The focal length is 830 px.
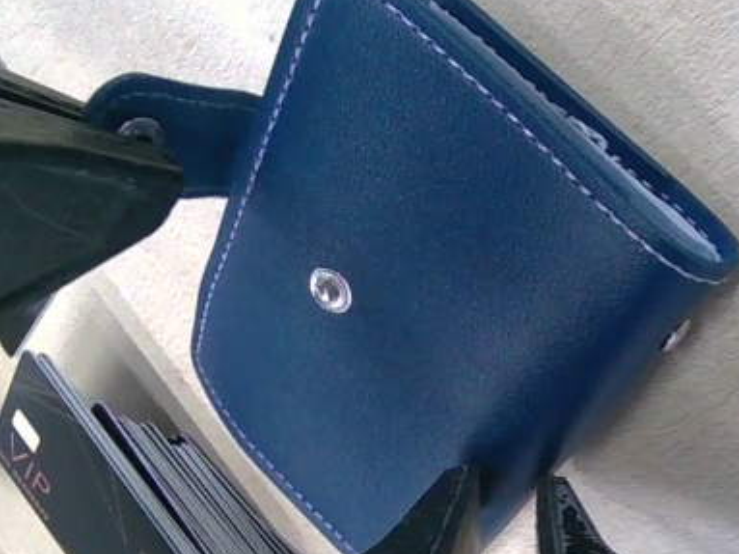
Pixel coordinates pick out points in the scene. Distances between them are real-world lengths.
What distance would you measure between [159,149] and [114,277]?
3.96 inches

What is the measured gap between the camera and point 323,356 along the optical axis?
0.16 metres

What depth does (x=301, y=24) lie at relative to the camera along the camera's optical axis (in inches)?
5.44

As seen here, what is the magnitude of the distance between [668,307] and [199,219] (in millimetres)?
126

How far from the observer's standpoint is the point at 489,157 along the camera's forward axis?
4.85 inches

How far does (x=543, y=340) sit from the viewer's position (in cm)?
12.6

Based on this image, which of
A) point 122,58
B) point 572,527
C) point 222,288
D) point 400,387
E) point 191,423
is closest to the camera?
point 572,527

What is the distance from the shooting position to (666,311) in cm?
11.4

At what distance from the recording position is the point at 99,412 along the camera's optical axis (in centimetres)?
22.9

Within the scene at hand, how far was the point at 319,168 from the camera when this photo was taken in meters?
0.14

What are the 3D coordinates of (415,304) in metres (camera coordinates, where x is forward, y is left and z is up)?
(0.141, -0.008, -0.005)

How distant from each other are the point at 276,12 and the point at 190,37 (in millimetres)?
27

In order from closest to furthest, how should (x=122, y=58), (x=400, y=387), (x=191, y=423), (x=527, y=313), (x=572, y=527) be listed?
(x=572, y=527), (x=527, y=313), (x=400, y=387), (x=122, y=58), (x=191, y=423)

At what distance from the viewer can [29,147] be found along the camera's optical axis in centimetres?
12.2

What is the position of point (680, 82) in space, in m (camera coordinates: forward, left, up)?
(0.119, -0.046, 0.029)

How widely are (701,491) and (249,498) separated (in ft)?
0.43

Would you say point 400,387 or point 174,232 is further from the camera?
point 174,232

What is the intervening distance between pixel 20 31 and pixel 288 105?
12.1 centimetres

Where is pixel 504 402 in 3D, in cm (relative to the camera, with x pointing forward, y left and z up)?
(13.5, -2.2, -2.1)

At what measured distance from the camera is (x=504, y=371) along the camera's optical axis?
133 millimetres

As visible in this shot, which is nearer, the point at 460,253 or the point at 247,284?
the point at 460,253

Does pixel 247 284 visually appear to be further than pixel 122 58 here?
No

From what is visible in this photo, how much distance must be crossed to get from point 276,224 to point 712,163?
0.08 m
